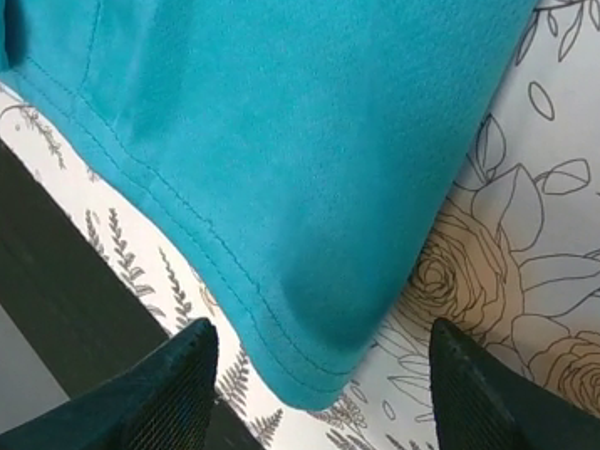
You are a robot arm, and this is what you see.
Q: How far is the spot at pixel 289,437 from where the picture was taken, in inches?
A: 8.3 in.
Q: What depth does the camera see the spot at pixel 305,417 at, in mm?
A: 201 mm.
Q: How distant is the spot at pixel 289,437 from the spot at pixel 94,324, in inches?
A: 4.7 in.
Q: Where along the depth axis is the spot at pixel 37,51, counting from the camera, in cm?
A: 23.5 cm.
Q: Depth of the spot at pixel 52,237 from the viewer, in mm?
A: 290 mm.
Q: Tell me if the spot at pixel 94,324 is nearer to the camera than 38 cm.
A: Yes.
